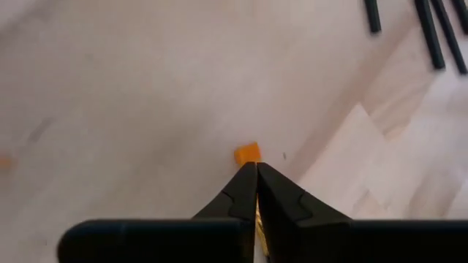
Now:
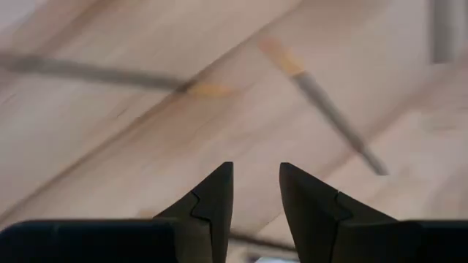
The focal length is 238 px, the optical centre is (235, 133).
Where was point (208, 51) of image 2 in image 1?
out of view
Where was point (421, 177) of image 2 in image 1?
[383, 202]
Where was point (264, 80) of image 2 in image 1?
[71, 115]
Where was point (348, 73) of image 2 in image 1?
[243, 72]
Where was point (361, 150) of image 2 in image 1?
hidden
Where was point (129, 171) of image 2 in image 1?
out of view
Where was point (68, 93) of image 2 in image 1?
out of view
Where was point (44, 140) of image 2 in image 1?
out of view
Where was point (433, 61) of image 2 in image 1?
[364, 37]
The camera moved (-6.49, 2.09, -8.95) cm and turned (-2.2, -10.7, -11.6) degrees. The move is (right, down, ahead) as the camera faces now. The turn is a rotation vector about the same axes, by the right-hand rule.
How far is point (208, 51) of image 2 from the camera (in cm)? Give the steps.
Same point in image 1: out of view, so can't triangulate
Depth ≈ 17.7 cm
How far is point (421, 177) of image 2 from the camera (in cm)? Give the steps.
Same point in image 1: (383, 202)
Lens distortion: small
With the camera's turn undone = (383, 202) rotated by (2.2, 10.7, 11.6) degrees = (431, 238)
Shift in y = 238 - 177 = 61 px
Pixels from centre = 238 - 133 = 105 px
Depth = (focal length · move down - pixels from centre · move ahead) / shift = (238 · 2.09 - 105 · (-8.95)) / 61 = (497.42 - (-939.75)) / 61 = 1437.17 / 61 = 23.6 cm
